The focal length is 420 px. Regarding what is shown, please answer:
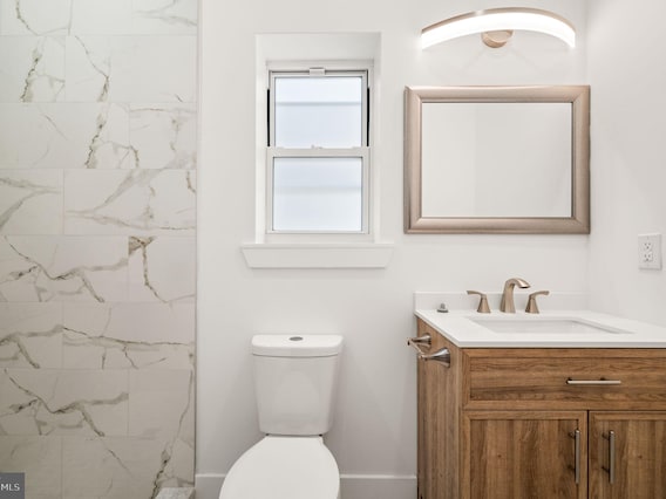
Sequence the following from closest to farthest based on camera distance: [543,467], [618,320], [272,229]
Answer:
[543,467] → [618,320] → [272,229]

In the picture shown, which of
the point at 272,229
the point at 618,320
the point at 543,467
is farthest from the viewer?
the point at 272,229

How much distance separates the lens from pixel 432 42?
1.62 meters

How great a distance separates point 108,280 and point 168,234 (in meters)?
0.30

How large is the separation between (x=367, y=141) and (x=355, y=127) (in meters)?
0.09

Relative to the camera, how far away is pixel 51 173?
1653 millimetres

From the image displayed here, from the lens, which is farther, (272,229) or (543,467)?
(272,229)

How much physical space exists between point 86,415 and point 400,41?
194 cm

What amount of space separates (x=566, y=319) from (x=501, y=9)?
1.12 meters

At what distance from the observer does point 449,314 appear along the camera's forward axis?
1.57 meters

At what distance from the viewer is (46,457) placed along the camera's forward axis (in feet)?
5.42

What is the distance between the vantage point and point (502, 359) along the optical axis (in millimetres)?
1098

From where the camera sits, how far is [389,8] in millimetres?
1672

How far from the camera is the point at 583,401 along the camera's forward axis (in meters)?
1.10

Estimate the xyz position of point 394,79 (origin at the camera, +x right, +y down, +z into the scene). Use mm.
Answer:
(242, -674, 1679)

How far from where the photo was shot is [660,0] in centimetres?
130

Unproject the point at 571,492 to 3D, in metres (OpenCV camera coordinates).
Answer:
(0.60, 0.62, 1.09)

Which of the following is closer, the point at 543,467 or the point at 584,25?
the point at 543,467

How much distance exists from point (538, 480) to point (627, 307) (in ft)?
2.37

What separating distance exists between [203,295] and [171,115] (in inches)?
28.7

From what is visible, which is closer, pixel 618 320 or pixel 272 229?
pixel 618 320

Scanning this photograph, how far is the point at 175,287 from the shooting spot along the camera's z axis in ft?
5.47

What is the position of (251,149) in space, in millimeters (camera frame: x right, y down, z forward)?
(-326, -400, 1677)
